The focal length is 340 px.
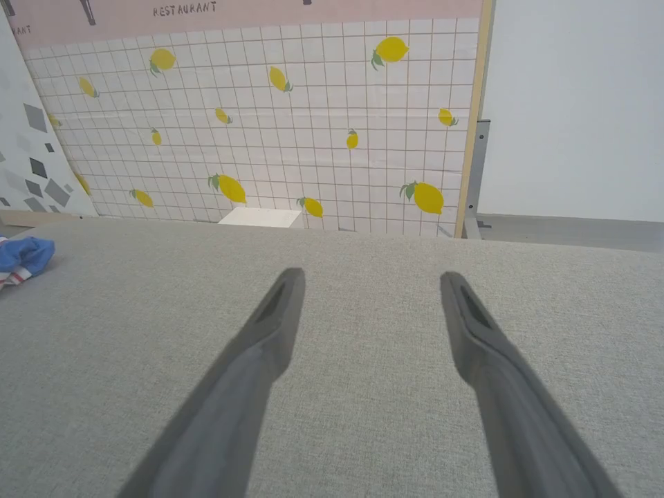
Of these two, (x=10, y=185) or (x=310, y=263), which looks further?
(x=10, y=185)

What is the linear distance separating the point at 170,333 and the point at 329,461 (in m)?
0.187

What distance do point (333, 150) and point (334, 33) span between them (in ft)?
0.876

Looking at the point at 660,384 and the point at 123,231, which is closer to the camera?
the point at 660,384

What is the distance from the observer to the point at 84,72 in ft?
3.215

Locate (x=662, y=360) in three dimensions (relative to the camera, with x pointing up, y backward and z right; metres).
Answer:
(-0.089, -0.243, 0.263)

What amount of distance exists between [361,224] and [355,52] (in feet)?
1.436

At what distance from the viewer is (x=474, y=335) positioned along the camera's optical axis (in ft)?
0.266

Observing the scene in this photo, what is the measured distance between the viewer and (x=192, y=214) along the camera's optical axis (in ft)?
3.748

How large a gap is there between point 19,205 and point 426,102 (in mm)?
1561

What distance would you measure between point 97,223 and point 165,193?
60.8 centimetres

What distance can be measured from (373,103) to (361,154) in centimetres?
13.0

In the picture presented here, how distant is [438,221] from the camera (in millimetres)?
928

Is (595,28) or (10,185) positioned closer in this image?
(595,28)

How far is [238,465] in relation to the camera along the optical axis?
0.209ft

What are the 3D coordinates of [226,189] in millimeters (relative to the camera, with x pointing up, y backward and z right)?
(183, -1068, -317)

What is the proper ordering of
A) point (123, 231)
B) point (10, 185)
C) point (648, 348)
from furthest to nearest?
point (10, 185)
point (123, 231)
point (648, 348)

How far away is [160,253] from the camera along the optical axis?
448mm

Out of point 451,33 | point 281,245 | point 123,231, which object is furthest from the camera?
point 451,33

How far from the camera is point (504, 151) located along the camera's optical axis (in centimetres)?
95.9

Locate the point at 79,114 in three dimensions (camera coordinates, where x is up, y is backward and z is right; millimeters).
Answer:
(405, -1063, -755)

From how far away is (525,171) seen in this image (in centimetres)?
97.2

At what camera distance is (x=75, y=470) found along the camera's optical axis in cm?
22.4
